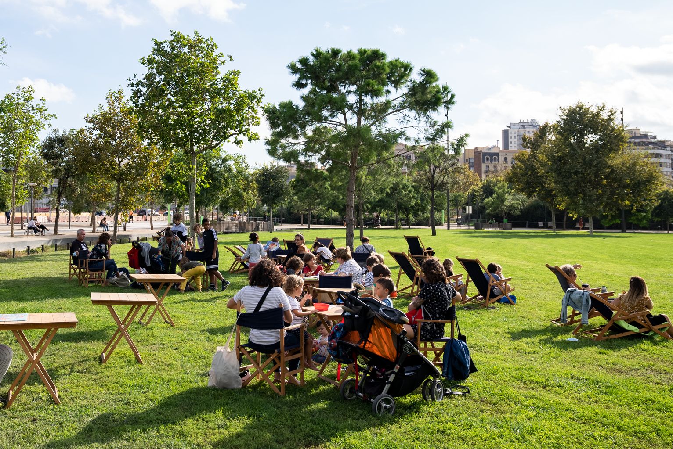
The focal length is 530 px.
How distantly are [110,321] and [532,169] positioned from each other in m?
46.1

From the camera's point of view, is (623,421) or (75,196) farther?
(75,196)

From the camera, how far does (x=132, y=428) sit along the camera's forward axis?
4266mm

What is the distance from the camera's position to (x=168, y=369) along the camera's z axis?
5.84 m

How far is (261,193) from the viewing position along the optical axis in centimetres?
4818

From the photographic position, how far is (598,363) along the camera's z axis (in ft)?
20.5

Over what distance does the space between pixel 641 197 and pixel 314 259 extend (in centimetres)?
3868

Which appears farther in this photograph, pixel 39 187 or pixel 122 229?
pixel 122 229

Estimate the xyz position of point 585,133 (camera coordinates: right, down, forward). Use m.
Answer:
(19.27, -7.07, 41.32)

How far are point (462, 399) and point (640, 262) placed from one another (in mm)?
16530

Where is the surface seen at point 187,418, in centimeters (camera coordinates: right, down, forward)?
(-126, 163, 450)

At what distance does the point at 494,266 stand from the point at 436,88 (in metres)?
9.76

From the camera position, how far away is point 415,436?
420 centimetres

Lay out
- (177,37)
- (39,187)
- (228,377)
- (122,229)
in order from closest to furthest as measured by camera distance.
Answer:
(228,377), (177,37), (39,187), (122,229)

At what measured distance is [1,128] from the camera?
21133mm

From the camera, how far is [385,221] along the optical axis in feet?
195

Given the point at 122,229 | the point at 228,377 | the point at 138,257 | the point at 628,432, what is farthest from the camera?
the point at 122,229

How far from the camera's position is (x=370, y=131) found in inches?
676

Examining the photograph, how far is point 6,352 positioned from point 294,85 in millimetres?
15151

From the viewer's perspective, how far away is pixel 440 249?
2489cm

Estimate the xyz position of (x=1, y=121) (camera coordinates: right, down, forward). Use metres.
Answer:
(-13.40, -4.14, 21.40)

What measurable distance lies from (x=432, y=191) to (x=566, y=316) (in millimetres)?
30492

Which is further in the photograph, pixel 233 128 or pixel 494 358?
pixel 233 128
